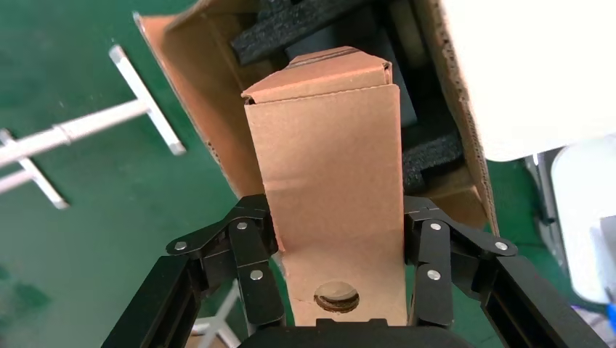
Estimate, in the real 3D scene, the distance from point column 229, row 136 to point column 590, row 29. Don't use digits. fifty centimetres
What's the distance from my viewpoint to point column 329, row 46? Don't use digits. fifty-one centimetres
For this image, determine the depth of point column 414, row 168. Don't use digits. forty-nine centimetres
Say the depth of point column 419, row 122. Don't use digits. fifty-five centimetres
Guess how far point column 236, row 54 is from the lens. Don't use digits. forty-nine centimetres
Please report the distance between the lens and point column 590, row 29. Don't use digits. forty-one centimetres
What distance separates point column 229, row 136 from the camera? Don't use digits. forty-three centimetres
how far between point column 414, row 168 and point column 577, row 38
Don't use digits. twenty-seven centimetres
